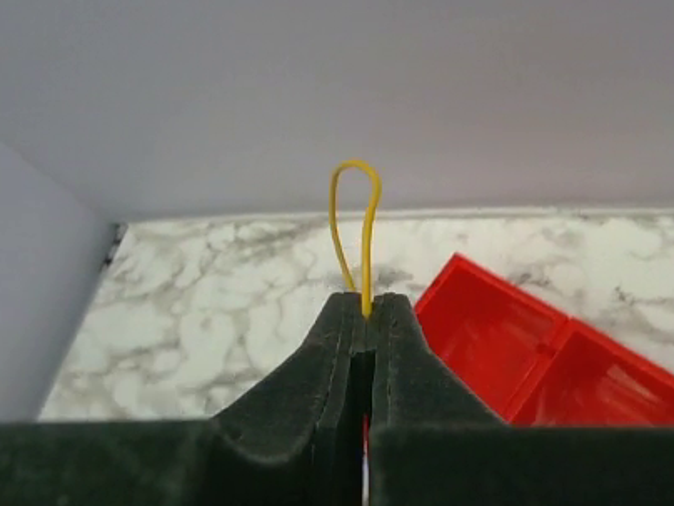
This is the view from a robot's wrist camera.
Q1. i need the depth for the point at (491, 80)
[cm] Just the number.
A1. 52.8

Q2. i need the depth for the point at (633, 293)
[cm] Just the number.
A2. 57.4

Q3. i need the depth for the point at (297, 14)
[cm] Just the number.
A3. 52.4

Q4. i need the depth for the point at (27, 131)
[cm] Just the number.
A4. 79.5

